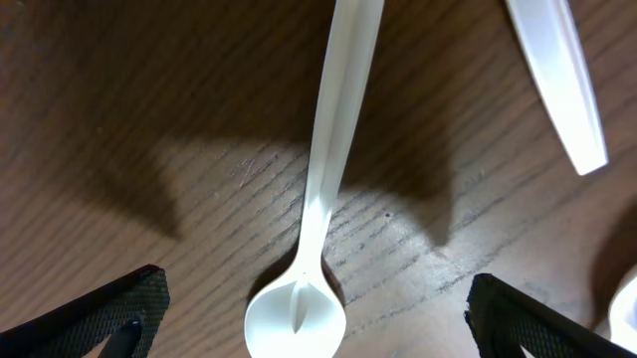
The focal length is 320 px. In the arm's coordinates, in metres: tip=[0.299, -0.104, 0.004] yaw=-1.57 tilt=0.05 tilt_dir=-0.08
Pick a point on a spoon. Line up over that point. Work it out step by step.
Spoon: at (295, 314)
Where the gripper would land: (315, 263)
Error right in the image ≈ -0.008 m
Error up in the image ≈ -0.023 m
Image right, in the arm's axes = (cos(yaw), sin(yaw)) = (cos(-1.57), sin(-1.57)) = (0.001, -1.000)
Image up, in the arm's axes = (-sin(yaw), cos(yaw)) = (1.000, 0.001)
Move = error right * image right + error up * image up = -0.008 * (0.001, -1.000) + (-0.023) * (1.000, 0.001) = (-0.023, 0.008) m
New position = tip + move = (0.299, -0.104) + (-0.023, 0.008) = (0.276, -0.096) m
Distance to move = sqrt((-0.023)^2 + 0.008^2) = 0.024 m
Lined up before moving (within 0.02 m)? 0.024 >= 0.02, so no
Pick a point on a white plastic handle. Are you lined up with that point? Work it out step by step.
White plastic handle: at (542, 18)
Where the gripper would land: (315, 263)
Error right in the image ≈ 0.055 m
Error up in the image ≈ 0.075 m
Image right, in the arm's axes = (cos(yaw), sin(yaw)) = (cos(-1.57), sin(-1.57)) = (0.001, -1.000)
Image up, in the arm's axes = (-sin(yaw), cos(yaw)) = (1.000, 0.001)
Move = error right * image right + error up * image up = 0.055 * (0.001, -1.000) + 0.075 * (1.000, 0.001) = (0.075, -0.055) m
New position = tip + move = (0.299, -0.104) + (0.075, -0.055) = (0.374, -0.159) m
Distance to move = sqrt(0.075^2 + (-0.055)^2) = 0.093 m
Lined up (within 0.02 m)? 0.093 >= 0.02, so no
